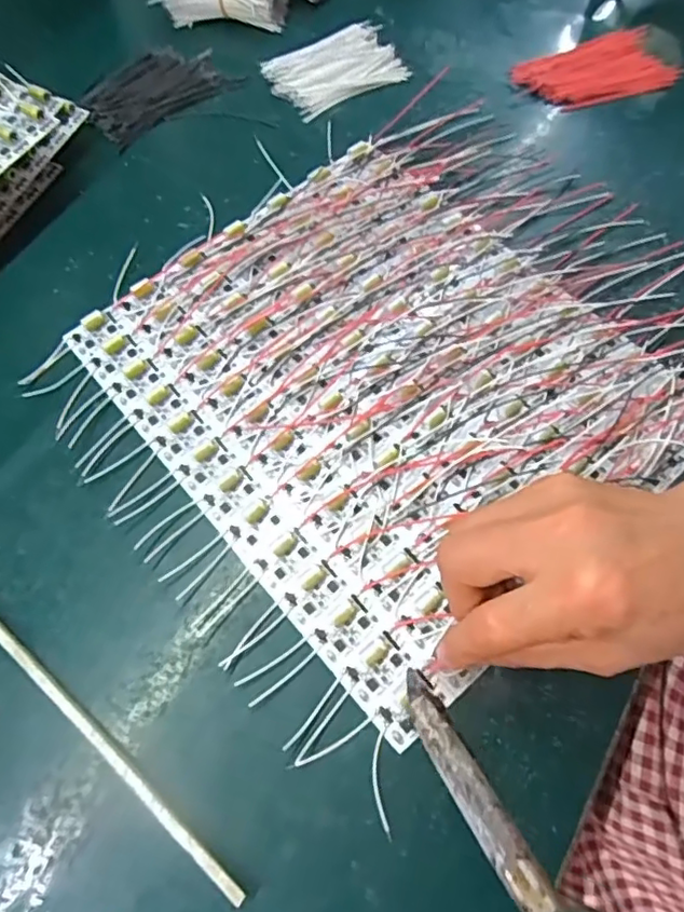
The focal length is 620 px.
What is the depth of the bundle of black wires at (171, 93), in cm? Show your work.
Opposite edges: (91, 124), (210, 58)
Physical size ≈ 9.8 cm
Size in the image = √((210 - 91)² + (124 - 58)²) = 136 px
Depth = focal length · physical size / size in the image = 620 · 9.8 / 136 = 44.7 cm
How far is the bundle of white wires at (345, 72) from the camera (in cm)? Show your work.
Opposite edges: (275, 96), (393, 46)
Physical size ≈ 9.4 cm
Size in the image = √((393 - 275)² + (96 - 46)²) = 128 px
Depth = focal length · physical size / size in the image = 620 · 9.4 / 128 = 45.5 cm
